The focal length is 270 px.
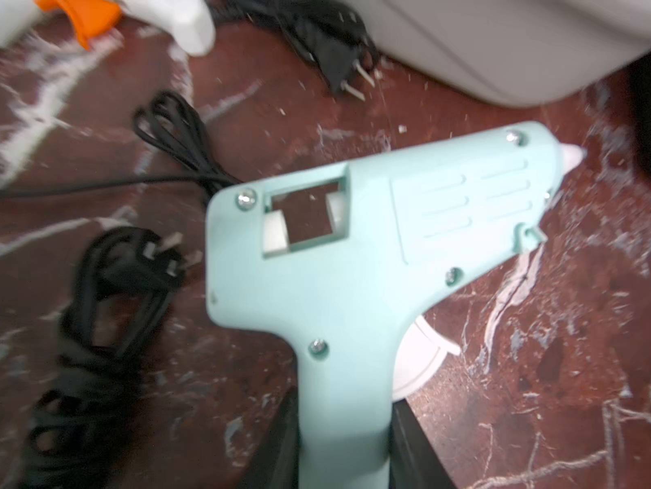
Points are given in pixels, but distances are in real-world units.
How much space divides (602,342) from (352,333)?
198 mm

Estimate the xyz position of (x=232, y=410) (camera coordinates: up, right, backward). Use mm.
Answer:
(-78, -46, -142)

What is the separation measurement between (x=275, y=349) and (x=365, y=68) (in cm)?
16.7

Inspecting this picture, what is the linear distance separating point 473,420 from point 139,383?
177 mm

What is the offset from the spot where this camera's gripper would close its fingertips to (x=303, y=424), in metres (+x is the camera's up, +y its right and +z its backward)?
(0.007, -0.012, 0.024)

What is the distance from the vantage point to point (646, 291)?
17.2cm

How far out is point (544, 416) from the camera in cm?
15.2

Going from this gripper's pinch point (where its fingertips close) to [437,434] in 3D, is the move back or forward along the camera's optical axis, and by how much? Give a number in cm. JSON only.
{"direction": "forward", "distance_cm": 5.1}

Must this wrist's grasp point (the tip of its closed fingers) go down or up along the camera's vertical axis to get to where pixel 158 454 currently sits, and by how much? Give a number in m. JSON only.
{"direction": "down", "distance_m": 0.043}

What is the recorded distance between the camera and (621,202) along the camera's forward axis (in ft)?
0.599

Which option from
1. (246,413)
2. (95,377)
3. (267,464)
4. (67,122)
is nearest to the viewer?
(267,464)

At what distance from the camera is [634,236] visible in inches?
7.03

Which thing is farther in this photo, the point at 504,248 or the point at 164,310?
the point at 164,310

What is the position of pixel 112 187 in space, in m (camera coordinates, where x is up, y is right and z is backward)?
(0.029, -0.116, -0.158)

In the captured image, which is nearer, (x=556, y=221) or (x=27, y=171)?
(x=27, y=171)

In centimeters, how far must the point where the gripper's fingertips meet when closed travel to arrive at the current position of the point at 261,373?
6.5

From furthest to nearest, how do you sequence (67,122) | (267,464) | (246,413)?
(67,122) > (246,413) > (267,464)

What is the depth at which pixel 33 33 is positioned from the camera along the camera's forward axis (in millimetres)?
170

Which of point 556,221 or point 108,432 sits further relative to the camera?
point 556,221

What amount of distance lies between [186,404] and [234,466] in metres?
0.037

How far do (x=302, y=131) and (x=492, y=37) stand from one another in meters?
0.111

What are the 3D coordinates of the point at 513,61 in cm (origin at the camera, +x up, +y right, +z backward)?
(9.2, 10.1, -13.9)

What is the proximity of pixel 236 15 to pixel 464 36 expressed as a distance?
0.454ft

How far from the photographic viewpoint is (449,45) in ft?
0.486

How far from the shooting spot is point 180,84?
0.172 metres

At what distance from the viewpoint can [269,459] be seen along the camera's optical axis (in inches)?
2.56

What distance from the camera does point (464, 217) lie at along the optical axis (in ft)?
0.233
